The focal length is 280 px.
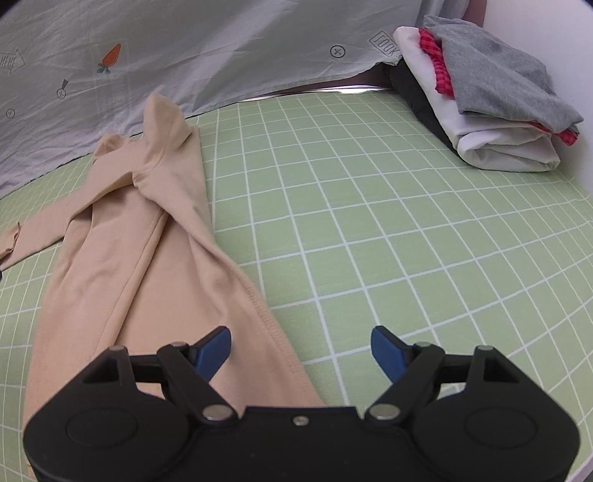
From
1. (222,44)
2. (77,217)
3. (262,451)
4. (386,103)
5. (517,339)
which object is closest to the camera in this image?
(262,451)

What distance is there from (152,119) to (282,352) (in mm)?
329

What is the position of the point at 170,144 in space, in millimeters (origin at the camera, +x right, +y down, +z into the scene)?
(-167, -130, 337)

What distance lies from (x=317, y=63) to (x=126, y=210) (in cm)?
44.7

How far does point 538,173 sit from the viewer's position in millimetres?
332

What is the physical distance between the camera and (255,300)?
0.617 feet

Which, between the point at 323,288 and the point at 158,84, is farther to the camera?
the point at 158,84

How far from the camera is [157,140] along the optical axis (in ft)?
1.029

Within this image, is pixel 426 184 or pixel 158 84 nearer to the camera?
pixel 426 184

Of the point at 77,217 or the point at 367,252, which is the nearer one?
the point at 367,252

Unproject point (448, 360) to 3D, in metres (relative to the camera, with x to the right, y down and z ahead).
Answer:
(0.050, 0.039, 0.078)

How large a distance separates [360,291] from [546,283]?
0.199 m

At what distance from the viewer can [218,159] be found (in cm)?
36.4

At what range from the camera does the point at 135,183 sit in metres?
0.273

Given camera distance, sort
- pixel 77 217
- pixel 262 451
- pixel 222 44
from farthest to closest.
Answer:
pixel 222 44 → pixel 77 217 → pixel 262 451

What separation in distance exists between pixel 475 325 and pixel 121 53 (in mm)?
675

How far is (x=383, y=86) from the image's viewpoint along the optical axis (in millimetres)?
536

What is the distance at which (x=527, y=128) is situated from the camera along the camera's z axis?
0.967 ft

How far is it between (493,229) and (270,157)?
279mm

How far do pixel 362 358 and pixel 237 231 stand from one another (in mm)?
160

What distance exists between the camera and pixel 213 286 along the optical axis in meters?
0.194

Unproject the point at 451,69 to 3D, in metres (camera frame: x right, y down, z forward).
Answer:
(0.215, -0.246, 0.303)

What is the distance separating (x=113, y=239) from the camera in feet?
0.827
